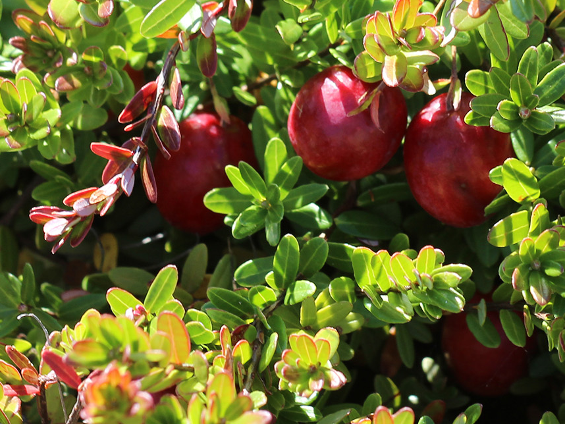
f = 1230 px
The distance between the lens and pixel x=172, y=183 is 18.4 centimetres.
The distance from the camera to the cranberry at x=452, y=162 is 17.2 centimetres.
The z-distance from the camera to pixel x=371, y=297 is 16.8 centimetres.
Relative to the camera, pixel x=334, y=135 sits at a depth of 17.1 centimetres.
